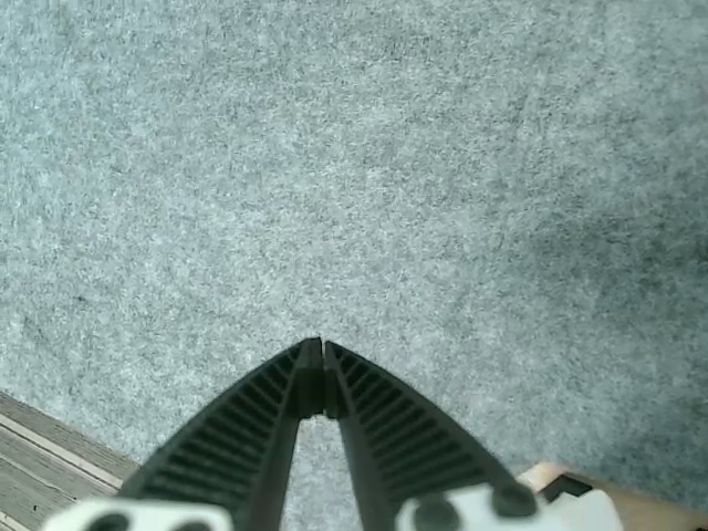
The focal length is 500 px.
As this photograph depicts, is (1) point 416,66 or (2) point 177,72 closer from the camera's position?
(1) point 416,66

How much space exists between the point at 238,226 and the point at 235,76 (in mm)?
81

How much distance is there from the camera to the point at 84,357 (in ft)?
0.987

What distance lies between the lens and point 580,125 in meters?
0.216

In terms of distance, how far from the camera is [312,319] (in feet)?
0.837

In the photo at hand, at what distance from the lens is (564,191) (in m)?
0.218

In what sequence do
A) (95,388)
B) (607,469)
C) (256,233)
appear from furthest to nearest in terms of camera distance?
(95,388) → (256,233) → (607,469)

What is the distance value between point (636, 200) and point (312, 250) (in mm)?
148

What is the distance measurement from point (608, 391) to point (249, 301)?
0.175 metres

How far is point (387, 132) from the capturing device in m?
0.243

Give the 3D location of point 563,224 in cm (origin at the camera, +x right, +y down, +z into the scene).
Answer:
(9.2, -1.9, 21.8)

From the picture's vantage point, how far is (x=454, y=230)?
0.763ft

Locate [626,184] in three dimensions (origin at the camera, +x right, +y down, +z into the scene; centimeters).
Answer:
(11.5, -3.5, 21.0)

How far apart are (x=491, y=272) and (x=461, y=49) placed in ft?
0.342

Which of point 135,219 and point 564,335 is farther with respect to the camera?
point 135,219

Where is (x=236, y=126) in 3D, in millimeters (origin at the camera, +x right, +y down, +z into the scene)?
(-62, -75, 270)

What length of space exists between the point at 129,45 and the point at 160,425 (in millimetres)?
220

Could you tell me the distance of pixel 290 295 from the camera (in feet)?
0.849

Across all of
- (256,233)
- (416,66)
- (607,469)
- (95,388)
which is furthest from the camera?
(95,388)

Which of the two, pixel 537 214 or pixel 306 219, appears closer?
pixel 537 214

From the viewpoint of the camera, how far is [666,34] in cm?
20.6

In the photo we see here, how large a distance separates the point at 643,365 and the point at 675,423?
0.026 m

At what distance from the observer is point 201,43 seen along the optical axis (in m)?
0.277
